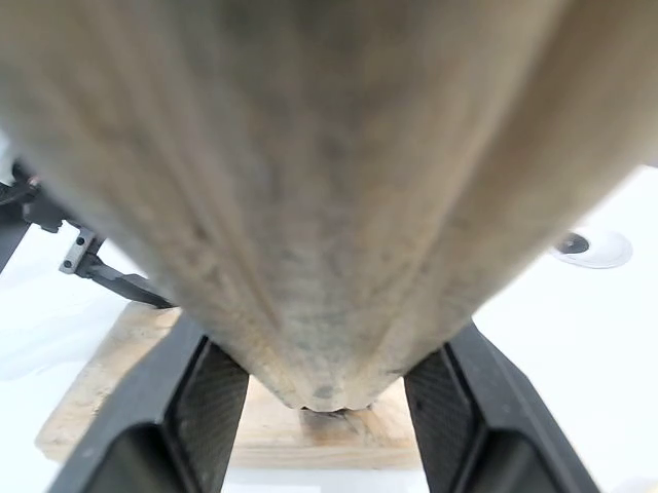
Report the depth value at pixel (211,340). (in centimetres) 6.5
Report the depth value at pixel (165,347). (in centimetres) 6.5
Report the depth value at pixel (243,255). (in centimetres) 4.5
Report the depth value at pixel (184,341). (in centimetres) 6.5
